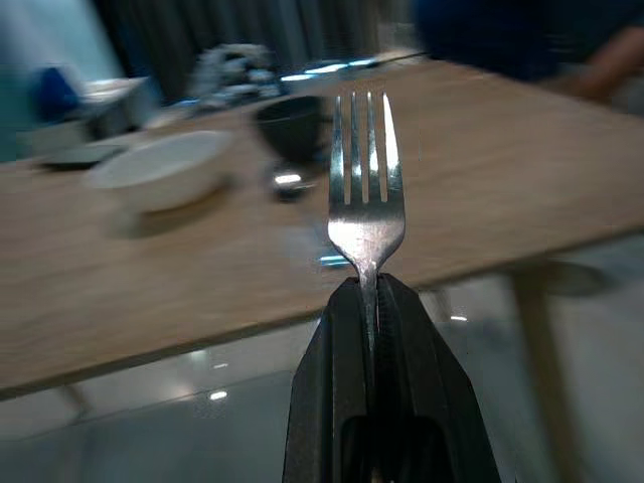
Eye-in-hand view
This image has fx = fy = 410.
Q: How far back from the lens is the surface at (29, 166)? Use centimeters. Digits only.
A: 87.9
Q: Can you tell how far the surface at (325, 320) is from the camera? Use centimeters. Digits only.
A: 8.5
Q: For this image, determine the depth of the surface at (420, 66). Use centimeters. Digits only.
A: 78.6
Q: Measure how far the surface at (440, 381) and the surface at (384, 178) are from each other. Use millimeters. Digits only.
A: 73
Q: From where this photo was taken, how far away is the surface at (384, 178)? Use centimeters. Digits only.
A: 12.9
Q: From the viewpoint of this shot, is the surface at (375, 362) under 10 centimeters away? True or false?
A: True.
